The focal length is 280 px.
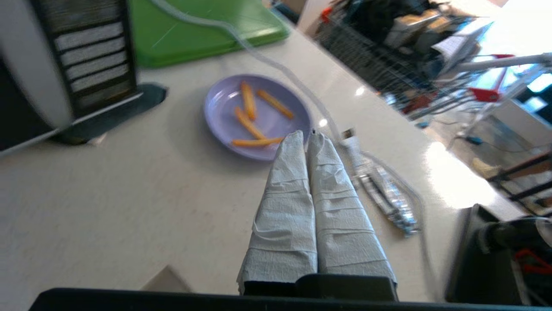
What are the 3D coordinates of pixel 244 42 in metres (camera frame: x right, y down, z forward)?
(-0.071, -0.246, 0.612)

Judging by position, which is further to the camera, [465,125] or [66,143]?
[465,125]

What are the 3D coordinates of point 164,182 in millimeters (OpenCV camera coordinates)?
(-163, 40, 403)

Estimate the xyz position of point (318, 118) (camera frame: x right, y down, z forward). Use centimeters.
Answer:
(8.6, -7.7, 58.7)

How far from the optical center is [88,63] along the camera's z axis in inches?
12.65

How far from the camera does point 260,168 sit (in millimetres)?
472

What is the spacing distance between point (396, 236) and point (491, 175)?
2591 mm

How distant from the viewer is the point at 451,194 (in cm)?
59.0

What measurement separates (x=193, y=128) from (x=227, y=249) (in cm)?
21.0

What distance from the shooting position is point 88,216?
1.143 ft

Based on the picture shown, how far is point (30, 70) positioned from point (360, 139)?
0.531 meters

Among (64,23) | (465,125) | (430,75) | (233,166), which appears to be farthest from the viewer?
(465,125)

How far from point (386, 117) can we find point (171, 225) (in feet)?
1.738

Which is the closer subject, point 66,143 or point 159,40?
point 66,143

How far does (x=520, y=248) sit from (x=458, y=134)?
2.559 meters

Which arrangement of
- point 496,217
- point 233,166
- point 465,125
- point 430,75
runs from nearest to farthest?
point 233,166, point 496,217, point 430,75, point 465,125

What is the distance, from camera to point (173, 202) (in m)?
0.391

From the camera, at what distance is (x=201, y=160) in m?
0.444

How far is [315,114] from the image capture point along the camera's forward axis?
59.1 cm

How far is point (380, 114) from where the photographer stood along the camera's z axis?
2.180 feet

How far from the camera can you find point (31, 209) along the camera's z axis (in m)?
0.333

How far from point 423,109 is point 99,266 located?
1.175m

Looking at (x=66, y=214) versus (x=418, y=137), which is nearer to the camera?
(x=66, y=214)
